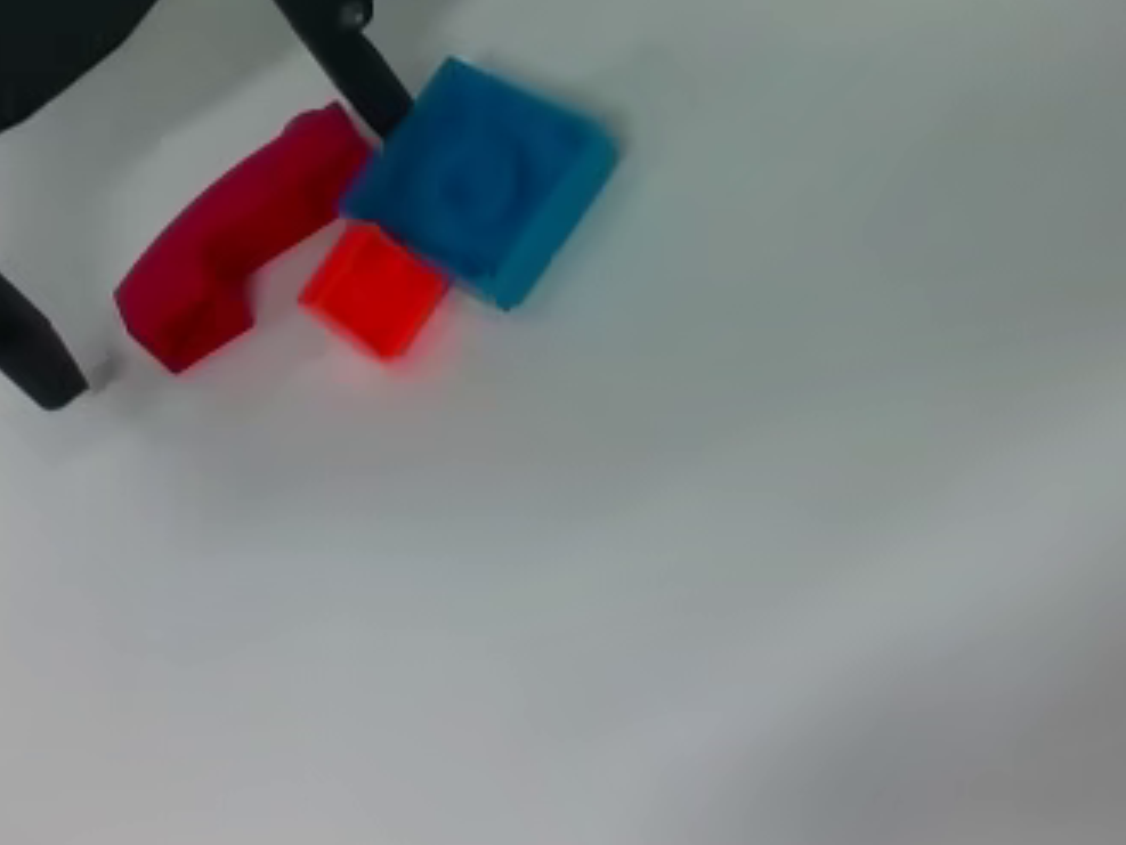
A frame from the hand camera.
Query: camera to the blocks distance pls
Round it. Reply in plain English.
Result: The distance between the camera and the blocks comes out to 32 cm.
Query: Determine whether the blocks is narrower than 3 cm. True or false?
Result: true
